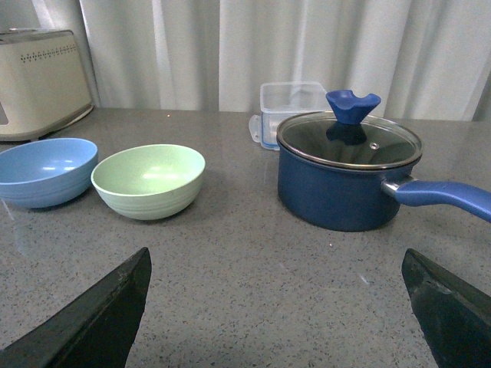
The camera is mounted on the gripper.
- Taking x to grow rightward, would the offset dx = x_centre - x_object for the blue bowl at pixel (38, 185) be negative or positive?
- Positive
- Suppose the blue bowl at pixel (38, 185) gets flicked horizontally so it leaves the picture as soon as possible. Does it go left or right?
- Left
